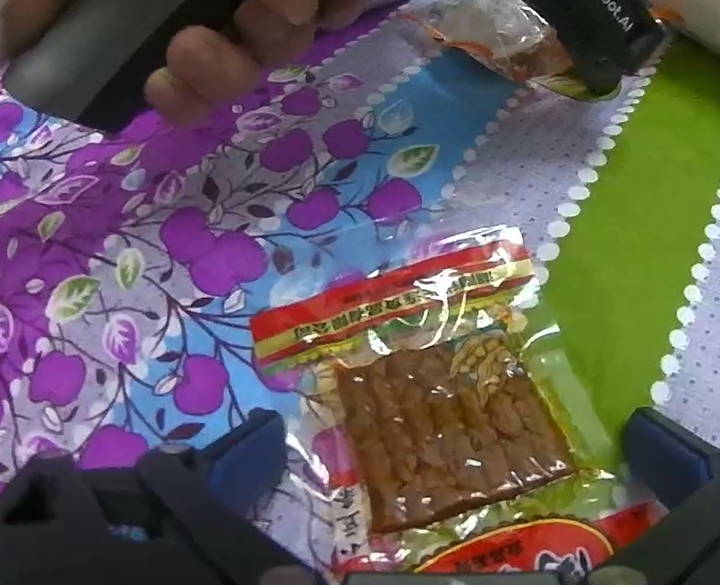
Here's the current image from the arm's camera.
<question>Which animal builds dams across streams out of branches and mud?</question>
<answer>The beaver</answer>
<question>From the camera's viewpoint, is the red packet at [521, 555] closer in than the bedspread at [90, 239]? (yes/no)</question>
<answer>Yes</answer>
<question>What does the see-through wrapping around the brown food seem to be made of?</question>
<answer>Clear plastic</answer>
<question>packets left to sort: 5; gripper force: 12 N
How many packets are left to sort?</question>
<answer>There are 5 packets left to sort.</answer>
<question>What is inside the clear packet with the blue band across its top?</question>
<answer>The band is red and yellow, not blue; brown food is inside.</answer>
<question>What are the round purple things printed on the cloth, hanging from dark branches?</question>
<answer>Fruits</answer>
